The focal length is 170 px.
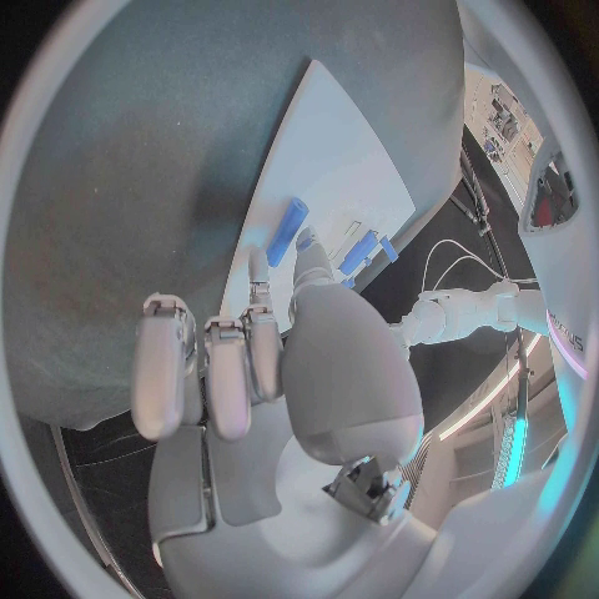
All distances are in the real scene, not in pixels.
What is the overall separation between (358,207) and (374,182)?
3.0 cm

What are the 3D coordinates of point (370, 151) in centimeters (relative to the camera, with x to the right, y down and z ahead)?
(6.4, -9.9, 11.2)

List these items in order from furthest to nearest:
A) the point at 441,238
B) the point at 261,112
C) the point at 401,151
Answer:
1. the point at 441,238
2. the point at 401,151
3. the point at 261,112

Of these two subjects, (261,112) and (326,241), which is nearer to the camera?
(261,112)

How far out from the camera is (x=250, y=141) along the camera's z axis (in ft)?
0.232

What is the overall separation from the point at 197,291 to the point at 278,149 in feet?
0.364

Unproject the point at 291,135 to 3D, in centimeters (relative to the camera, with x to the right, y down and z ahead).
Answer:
(-0.1, -7.1, 7.6)

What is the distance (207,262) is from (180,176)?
0.062m

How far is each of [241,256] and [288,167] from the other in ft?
0.217

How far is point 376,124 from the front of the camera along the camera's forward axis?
9.4 centimetres

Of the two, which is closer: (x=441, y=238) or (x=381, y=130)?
(x=381, y=130)

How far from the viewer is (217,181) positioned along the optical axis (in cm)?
7.8

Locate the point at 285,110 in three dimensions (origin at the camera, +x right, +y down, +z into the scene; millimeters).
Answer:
(-4, -77, 66)

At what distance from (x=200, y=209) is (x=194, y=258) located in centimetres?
3.5

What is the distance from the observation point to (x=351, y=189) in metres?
0.140

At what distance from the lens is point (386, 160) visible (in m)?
0.132

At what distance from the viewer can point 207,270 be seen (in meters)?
0.124

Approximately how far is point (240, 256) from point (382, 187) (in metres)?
0.170

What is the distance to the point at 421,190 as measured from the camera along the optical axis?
0.243m

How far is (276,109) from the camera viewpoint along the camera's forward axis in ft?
0.208

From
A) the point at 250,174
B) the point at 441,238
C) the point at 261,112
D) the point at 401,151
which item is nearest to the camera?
the point at 261,112

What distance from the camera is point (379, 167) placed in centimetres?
13.6

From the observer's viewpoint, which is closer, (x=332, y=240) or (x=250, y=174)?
(x=250, y=174)
